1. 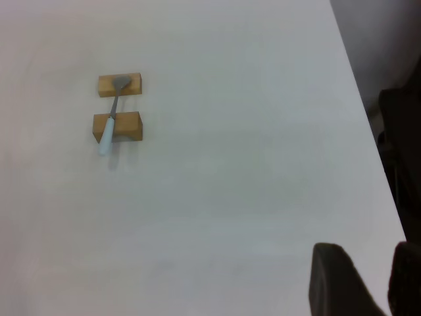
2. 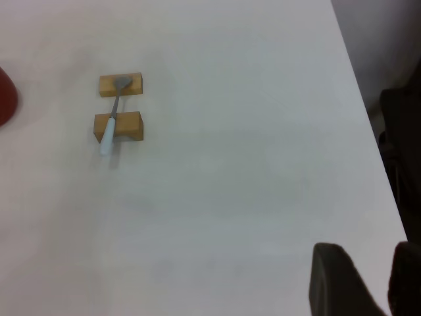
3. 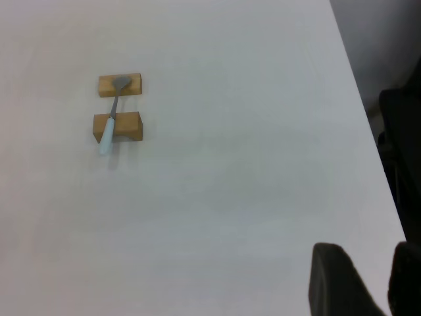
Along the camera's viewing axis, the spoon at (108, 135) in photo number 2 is 511 millimeters out.
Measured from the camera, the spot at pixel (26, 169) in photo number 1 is 531 millimeters away.
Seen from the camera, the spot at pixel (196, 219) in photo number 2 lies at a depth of 492 millimeters.
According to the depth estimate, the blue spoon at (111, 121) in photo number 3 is 524 millimeters from the camera.
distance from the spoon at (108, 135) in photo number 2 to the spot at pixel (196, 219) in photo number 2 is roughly 155 millimeters
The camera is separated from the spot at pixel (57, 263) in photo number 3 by 469 millimeters.
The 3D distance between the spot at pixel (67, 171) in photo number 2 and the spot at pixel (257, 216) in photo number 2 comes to 254 millimeters.
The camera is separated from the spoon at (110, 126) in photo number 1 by 520 millimeters.
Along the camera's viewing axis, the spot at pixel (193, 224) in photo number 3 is 489 millimeters out.
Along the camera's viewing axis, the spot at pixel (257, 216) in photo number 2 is 492 millimeters out.
